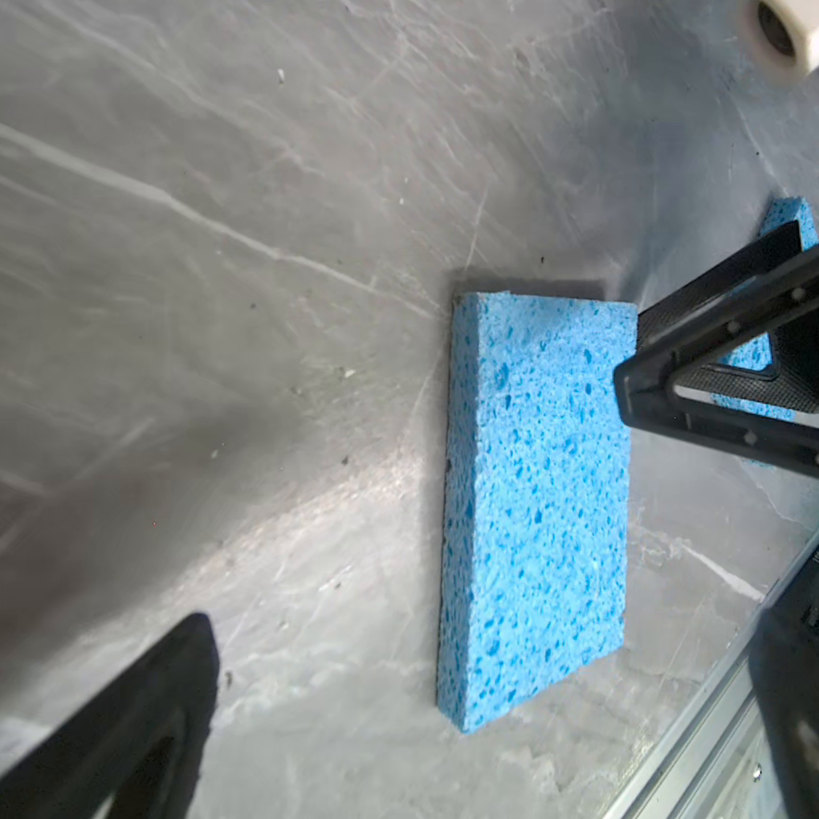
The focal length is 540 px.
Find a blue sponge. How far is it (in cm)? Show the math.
Position in the image: (534, 563)
Edges: (528, 698), (545, 297)
Size in pixels = sqrt((545 - 528)**2 + (698 - 297)**2) = 401 px
Physical size ~ 11.8 cm
Distance from the camera = focal length * physical size / size in pixels = 540 * 11.8 / 401 = 15.9 cm
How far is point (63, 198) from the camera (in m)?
0.102
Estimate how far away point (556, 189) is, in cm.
18.9
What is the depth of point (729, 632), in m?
0.289
